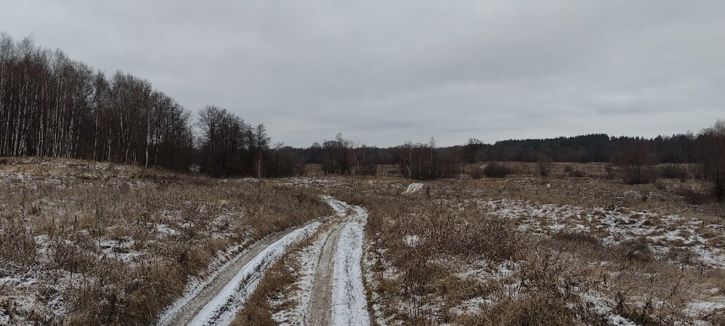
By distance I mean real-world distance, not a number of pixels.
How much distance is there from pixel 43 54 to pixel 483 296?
58873mm

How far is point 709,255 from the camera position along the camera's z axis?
18.5m

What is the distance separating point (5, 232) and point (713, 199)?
180ft

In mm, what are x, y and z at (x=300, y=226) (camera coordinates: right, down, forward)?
(-3654, 3761, 20659)

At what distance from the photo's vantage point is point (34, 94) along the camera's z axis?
40076 mm

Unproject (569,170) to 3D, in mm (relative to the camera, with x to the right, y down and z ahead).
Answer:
(45418, 1702, 78980)

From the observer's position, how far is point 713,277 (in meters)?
11.6

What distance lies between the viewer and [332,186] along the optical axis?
55.5 m

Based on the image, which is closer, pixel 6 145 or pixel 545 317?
pixel 545 317

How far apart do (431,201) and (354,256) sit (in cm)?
2223

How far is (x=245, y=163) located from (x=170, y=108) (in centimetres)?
1801

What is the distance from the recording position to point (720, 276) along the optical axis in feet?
40.7

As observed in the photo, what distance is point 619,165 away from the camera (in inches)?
2534

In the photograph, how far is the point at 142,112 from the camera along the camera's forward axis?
53000mm

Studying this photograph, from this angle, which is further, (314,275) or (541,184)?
(541,184)

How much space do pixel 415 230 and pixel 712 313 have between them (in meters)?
9.58

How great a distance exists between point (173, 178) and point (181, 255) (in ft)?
90.6

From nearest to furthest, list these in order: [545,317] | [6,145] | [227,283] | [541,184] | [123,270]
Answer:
[545,317] < [123,270] < [227,283] < [6,145] < [541,184]

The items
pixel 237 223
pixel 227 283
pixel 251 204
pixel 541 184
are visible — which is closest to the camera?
pixel 227 283

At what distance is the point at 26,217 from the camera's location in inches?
440

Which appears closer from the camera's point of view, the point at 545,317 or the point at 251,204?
the point at 545,317

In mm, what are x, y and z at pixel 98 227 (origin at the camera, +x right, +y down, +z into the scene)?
(-8388, 2061, 11092)

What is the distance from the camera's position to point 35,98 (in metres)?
39.1
